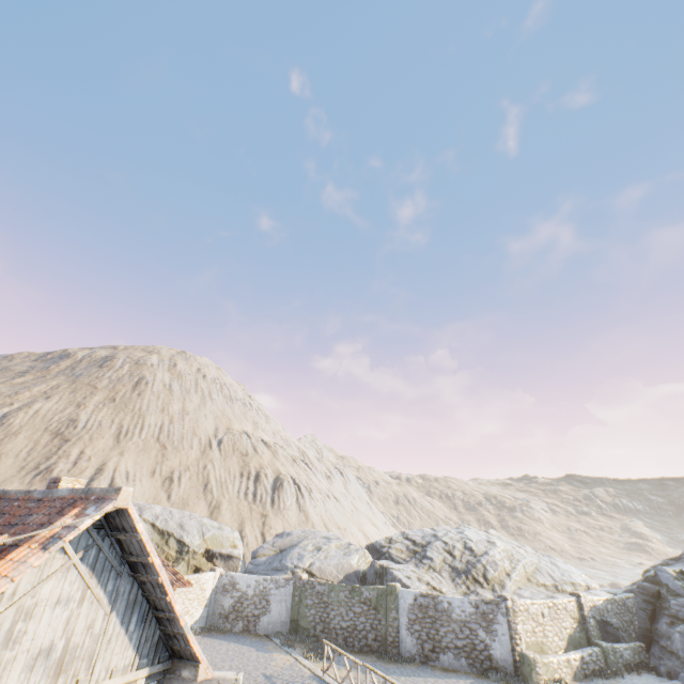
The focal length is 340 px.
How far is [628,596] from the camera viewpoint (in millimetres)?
21859

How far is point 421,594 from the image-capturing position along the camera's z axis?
18828 millimetres

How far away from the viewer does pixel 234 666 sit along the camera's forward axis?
15922 millimetres

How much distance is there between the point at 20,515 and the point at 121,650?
3064mm

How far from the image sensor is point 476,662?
655 inches

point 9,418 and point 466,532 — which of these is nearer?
point 466,532

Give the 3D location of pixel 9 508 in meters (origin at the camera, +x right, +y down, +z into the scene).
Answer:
(-6.51, 3.25, 6.68)

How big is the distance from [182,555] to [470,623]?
19.1m

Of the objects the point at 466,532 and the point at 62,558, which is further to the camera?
the point at 466,532

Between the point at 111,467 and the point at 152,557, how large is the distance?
164 ft

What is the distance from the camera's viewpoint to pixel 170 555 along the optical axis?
24.1 m

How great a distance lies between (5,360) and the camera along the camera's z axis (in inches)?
2992

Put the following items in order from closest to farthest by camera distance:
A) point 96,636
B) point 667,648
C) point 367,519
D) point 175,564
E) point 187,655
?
point 96,636, point 187,655, point 667,648, point 175,564, point 367,519

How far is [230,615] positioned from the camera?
21891 mm

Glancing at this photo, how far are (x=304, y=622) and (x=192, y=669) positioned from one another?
57.4 ft

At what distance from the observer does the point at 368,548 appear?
29.0 metres

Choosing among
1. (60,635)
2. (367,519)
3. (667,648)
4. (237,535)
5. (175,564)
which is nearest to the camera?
(60,635)

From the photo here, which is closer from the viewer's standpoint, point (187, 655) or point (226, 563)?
point (187, 655)

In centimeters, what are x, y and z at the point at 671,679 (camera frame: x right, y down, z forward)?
(1622, 1659, 1683)

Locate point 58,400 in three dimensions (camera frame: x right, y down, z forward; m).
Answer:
(-47.29, 9.71, 57.00)

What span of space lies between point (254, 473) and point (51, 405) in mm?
34512

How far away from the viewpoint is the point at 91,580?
6.00m

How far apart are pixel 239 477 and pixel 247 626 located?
3485cm
